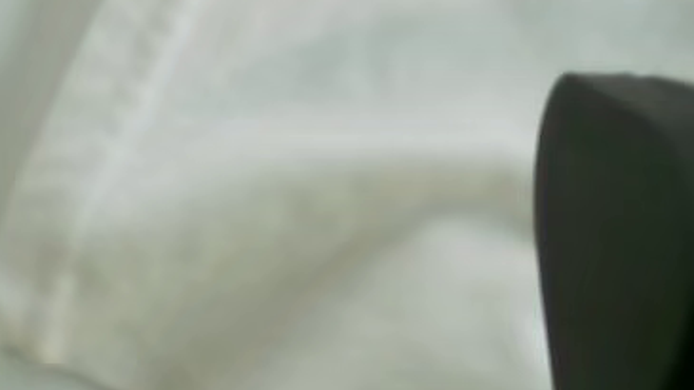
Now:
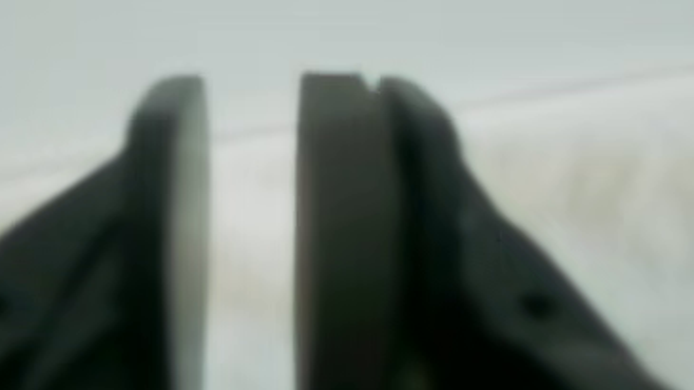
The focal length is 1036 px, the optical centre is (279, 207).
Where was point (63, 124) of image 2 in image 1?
out of view
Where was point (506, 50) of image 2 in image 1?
out of view
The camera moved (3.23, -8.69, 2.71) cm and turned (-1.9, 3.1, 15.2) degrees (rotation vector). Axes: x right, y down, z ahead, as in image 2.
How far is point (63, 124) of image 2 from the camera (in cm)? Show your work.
In image 1: out of view, so can't triangulate
Depth ≈ 17.6 cm
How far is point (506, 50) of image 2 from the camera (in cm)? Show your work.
In image 1: out of view, so can't triangulate
Depth ≈ 16.5 cm
